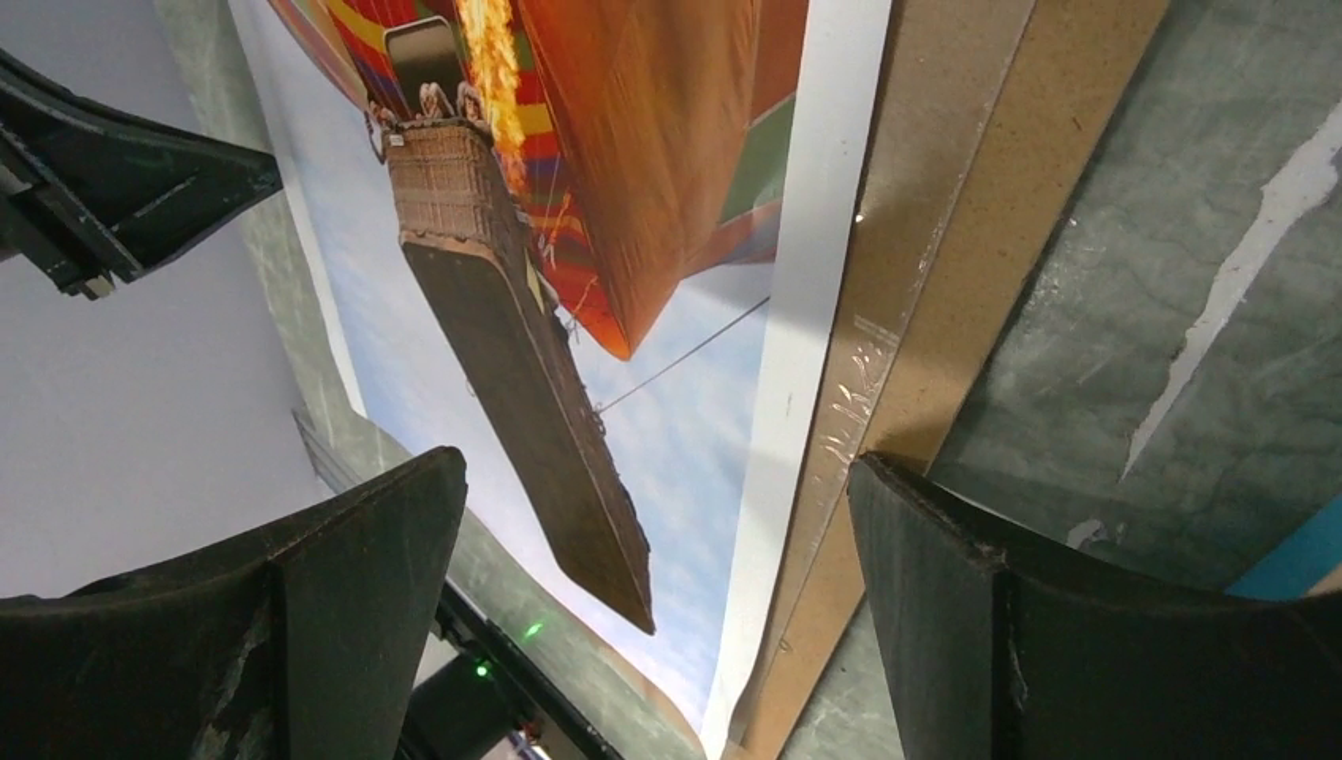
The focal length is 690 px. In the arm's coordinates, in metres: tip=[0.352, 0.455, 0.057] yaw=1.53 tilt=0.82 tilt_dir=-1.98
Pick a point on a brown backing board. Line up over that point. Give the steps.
Brown backing board: pixel (1083, 43)
Where the gripper would land: (767, 392)
Offset right in the image ≈ 0.050 m
Offset up in the image ≈ 0.084 m
Image right, in the arm's axes = (cos(yaw), sin(yaw)) = (cos(1.53), sin(1.53)) = (0.041, 0.999)
Image up, in the arm's axes = (-sin(yaw), cos(yaw)) = (-0.999, 0.041)
Move = offset right × image right + offset up × image up = 0.050 × (0.041, 0.999) + 0.084 × (-0.999, 0.041) = (-0.082, 0.053) m
Goal = tip + move = (0.352, 0.455) + (-0.082, 0.053) = (0.270, 0.508) m
Length of the move = √((-0.082)² + 0.053²) = 0.098 m
Lined up already (within 0.02 m)? 0.098 ≥ 0.02, so no
